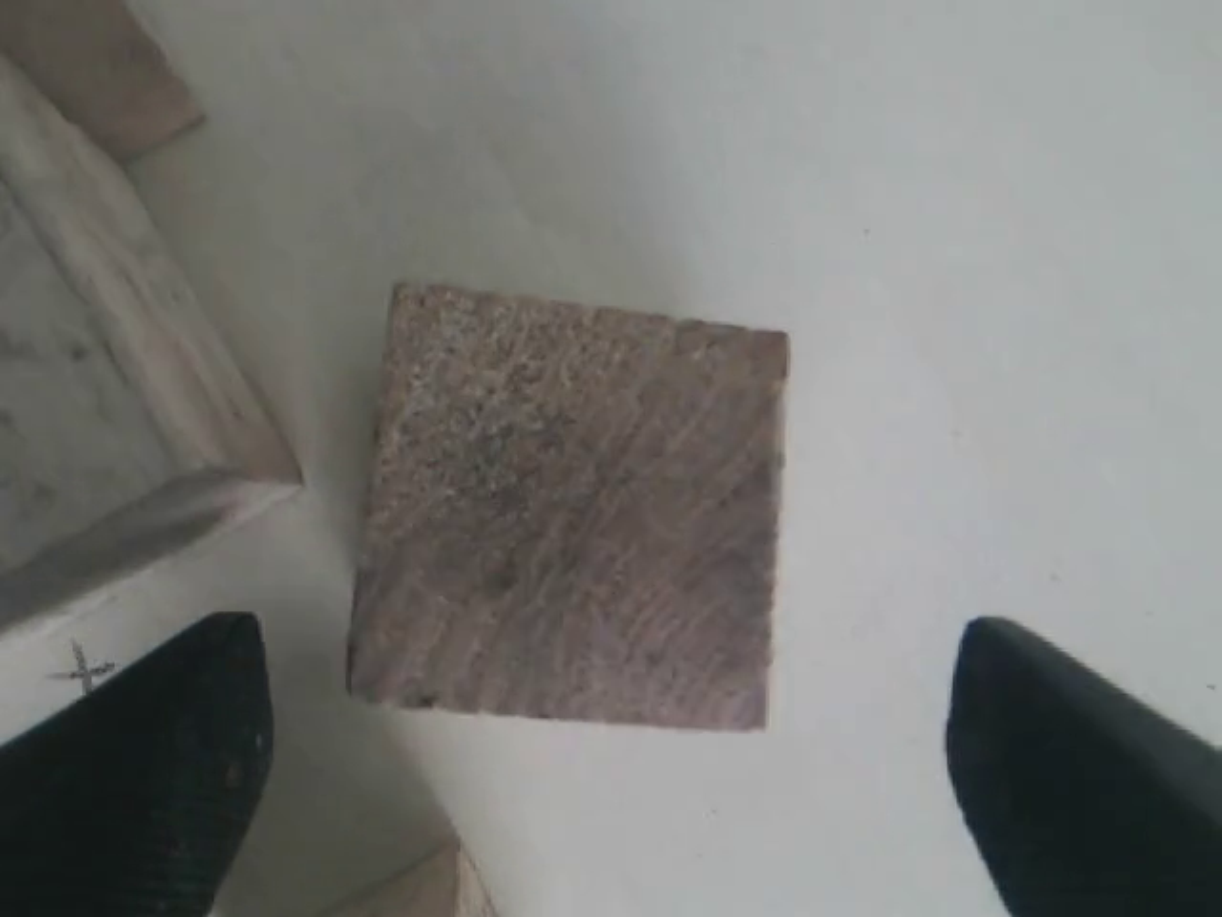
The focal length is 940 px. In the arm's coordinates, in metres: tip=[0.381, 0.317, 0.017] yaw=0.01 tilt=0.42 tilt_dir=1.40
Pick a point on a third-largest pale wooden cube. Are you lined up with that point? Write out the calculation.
Third-largest pale wooden cube: at (575, 505)
Where the gripper would land: (604, 671)
Offset right in the picture ≈ -0.005 m
Offset up in the picture ≈ 0.021 m
Picture right, in the arm's axes = (cos(yaw), sin(yaw)) = (cos(0.01), sin(0.01)) = (1.000, 0.010)
Picture up, in the arm's axes = (-sin(yaw), cos(yaw)) = (-0.010, 1.000)
Move = offset right * picture right + offset up * picture up = -0.005 * (1.000, 0.010) + 0.021 * (-0.010, 1.000) = (-0.005, 0.021) m
Goal = tip + move = (0.381, 0.317) + (-0.005, 0.021) = (0.376, 0.338) m
Distance to move = sqrt((-0.005)^2 + 0.021^2) = 0.022 m
Lined up (within 0.02 m)? 0.022 >= 0.02, so no
